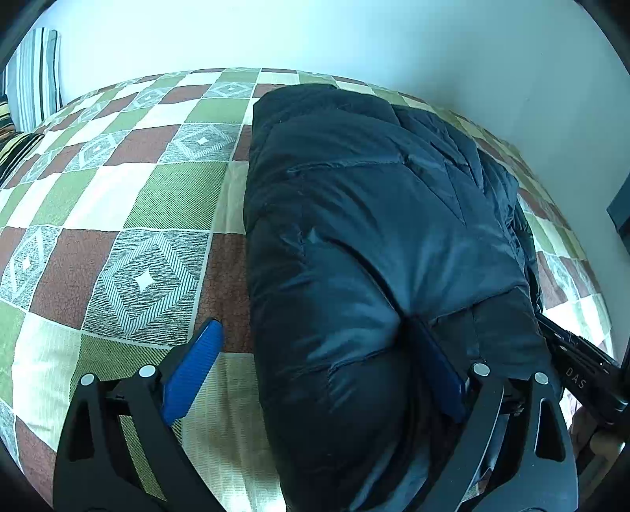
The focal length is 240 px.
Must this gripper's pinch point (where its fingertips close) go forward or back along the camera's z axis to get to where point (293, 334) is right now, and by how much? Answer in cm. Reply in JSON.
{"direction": "back", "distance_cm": 3.3}

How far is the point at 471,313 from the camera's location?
0.113m

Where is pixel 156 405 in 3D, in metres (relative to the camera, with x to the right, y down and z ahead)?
(-0.048, 0.045, 0.051)

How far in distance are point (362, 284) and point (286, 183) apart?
0.225 feet

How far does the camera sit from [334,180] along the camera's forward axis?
0.123 metres

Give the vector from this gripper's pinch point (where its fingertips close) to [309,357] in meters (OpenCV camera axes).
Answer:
(-0.002, 0.006, -0.038)

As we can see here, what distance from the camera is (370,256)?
108 mm

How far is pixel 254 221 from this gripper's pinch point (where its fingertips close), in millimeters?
64

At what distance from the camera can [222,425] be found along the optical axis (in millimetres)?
104

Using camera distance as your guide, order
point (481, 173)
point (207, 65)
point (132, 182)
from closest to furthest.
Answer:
1. point (481, 173)
2. point (132, 182)
3. point (207, 65)

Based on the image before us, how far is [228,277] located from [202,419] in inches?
3.97

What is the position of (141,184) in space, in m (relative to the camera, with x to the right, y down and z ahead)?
(-0.192, -0.079, 0.208)

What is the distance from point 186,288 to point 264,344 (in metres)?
0.088

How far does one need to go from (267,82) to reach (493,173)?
464 mm

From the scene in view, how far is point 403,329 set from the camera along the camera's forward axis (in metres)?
0.107

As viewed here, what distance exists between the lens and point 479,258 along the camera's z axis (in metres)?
0.119

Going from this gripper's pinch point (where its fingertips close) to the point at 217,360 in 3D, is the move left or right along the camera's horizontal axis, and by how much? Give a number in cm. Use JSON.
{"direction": "left", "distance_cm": 5.9}

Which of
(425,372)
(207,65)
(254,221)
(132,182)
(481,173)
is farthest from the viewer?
(207,65)

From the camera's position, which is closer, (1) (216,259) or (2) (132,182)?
(1) (216,259)

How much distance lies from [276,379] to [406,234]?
9.1 centimetres

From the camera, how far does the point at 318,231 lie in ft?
0.366

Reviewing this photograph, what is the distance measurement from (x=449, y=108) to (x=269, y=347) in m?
0.873

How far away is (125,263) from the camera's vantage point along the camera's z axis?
155 mm

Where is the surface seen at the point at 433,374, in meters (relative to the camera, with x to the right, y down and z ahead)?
(0.047, 0.047, 0.080)

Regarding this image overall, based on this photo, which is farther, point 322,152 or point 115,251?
point 115,251

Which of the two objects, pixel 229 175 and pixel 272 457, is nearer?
pixel 272 457

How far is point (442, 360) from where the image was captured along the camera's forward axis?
0.076 meters
